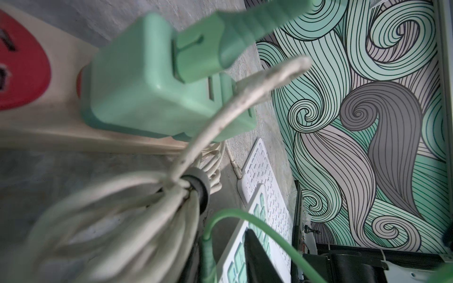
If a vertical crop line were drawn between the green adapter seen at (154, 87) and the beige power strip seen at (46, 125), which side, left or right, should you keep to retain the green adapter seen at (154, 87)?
right
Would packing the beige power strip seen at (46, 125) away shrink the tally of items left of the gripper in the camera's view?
yes
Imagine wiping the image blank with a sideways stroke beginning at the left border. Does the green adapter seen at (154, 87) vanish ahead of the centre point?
yes
